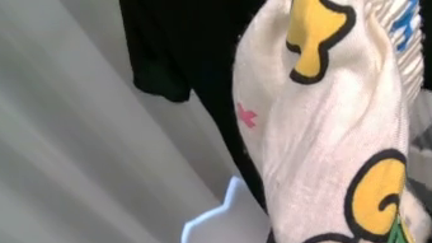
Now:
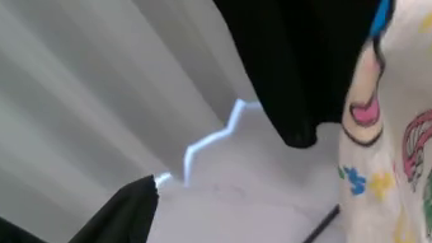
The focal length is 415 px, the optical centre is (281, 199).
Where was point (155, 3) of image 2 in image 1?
[150, 98]
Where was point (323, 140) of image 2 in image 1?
hidden
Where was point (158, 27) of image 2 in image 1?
[153, 118]
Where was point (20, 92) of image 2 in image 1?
[26, 183]
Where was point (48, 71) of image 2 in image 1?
[53, 163]
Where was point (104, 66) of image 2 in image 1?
[104, 155]
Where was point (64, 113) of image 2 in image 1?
[65, 199]
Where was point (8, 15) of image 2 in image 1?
[19, 118]
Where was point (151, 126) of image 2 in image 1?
[146, 205]
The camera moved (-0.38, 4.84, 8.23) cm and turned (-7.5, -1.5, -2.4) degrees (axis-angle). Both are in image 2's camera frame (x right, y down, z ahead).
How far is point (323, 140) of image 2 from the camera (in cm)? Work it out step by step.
Same point in image 1: hidden, so can't triangulate
Depth ≈ 134.4 cm
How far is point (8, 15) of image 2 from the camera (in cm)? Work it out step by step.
Same point in image 1: (19, 118)
Lens distortion: too large to triangulate
Depth ≈ 87.5 cm
